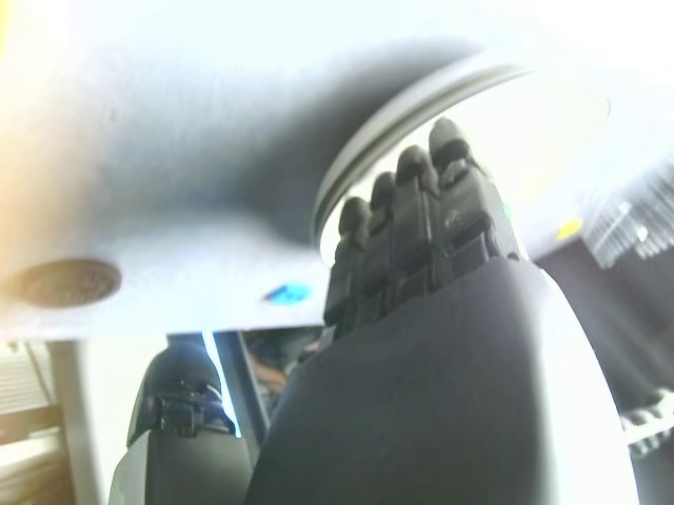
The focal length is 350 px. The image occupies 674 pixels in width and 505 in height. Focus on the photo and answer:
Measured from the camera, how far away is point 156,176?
0.153 meters

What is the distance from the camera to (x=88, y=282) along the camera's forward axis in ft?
0.646

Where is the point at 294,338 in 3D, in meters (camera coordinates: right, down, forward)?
(-0.300, 0.315, 1.568)

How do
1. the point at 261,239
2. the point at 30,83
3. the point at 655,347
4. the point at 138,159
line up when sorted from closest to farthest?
the point at 30,83
the point at 138,159
the point at 261,239
the point at 655,347

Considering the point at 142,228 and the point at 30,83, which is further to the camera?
the point at 142,228

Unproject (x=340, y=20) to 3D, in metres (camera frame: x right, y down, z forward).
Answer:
(-0.007, -0.090, 0.125)

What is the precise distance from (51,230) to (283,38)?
135 mm

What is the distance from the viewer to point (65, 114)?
11.4 cm

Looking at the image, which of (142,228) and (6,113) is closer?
(6,113)

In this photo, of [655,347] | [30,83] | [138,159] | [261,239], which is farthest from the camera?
[655,347]

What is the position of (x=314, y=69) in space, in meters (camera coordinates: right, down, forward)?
(-0.019, -0.080, 0.139)

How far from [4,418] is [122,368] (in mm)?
199

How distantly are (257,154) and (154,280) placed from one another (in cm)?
12.1

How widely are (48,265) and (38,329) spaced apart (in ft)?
0.270

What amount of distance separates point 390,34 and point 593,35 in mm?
135

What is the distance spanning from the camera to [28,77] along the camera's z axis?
0.329 feet

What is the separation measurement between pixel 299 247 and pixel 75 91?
0.171 metres

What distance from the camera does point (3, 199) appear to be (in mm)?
131

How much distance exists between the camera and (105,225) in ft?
0.549

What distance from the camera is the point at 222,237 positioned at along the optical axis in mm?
216

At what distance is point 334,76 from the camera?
145mm

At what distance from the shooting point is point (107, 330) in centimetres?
25.9
